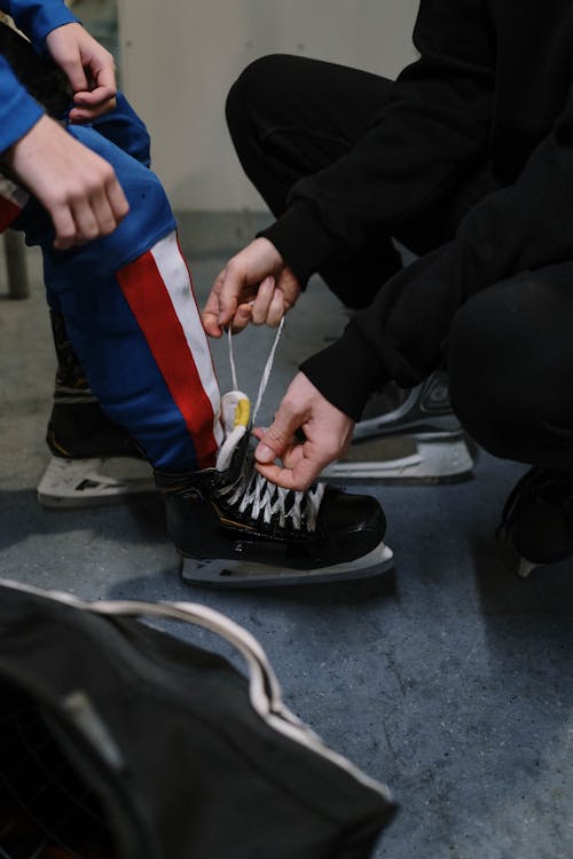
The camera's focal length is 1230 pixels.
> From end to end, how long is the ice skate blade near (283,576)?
About 0.8 feet.
